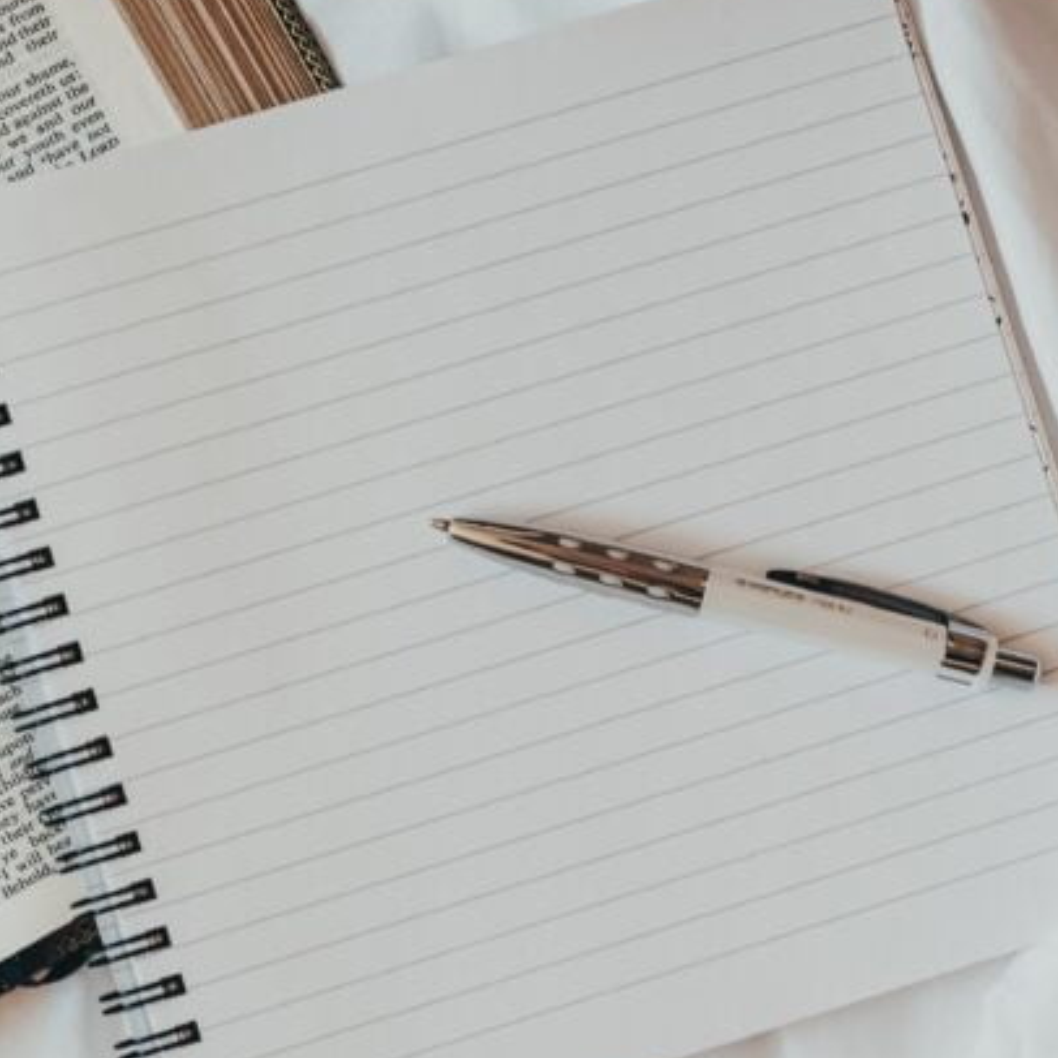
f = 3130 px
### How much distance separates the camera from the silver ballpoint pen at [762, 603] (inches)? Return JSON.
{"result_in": 26.8}

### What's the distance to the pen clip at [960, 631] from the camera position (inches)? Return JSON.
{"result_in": 27.0}

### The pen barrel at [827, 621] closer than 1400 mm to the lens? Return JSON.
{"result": true}

